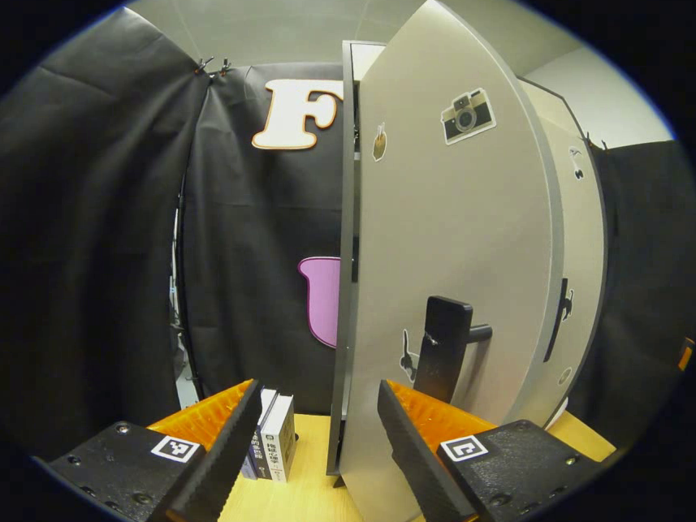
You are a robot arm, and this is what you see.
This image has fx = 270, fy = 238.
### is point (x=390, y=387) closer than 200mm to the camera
Yes

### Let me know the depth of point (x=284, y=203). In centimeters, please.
Around 63.4cm

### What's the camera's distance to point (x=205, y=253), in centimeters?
Around 59.3cm

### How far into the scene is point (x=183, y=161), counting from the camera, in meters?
Around 0.540m

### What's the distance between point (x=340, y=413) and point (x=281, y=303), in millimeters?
Around 399mm

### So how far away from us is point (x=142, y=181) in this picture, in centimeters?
Around 42.8cm

